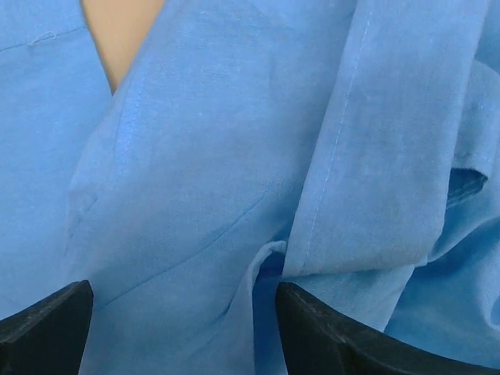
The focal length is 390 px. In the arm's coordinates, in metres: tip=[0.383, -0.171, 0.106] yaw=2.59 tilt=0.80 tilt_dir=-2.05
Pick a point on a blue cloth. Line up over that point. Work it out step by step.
Blue cloth: pixel (222, 174)
Going straight down, the gripper lands at: (182, 288)
Error right in the image ≈ 0.015 m
Error up in the image ≈ 0.044 m
Image right, in the arm's axes = (cos(yaw), sin(yaw)) = (cos(2.59), sin(2.59)) = (-0.852, 0.524)
Image up, in the arm's axes = (-sin(yaw), cos(yaw)) = (-0.524, -0.852)
Move = error right × image right + error up × image up = 0.015 × (-0.852, 0.524) + 0.044 × (-0.524, -0.852) = (-0.036, -0.030) m
Goal = tip + move = (0.383, -0.171) + (-0.036, -0.030) = (0.347, -0.201) m
Length of the move = √((-0.036)² + (-0.030)²) = 0.047 m
Lined up before moving (within 0.02 m)? 0.047 ≥ 0.02, so no
